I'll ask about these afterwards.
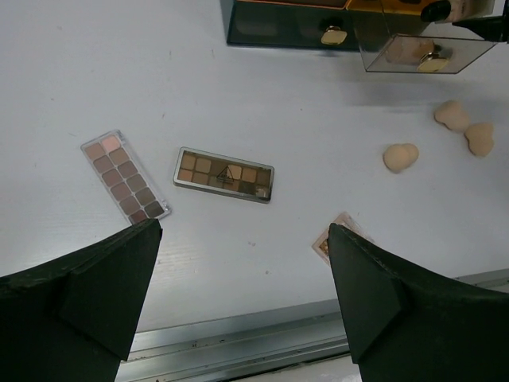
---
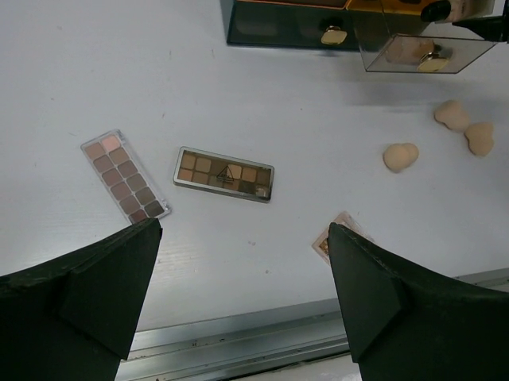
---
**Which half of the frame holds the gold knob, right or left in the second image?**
right

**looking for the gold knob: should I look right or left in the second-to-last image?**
right

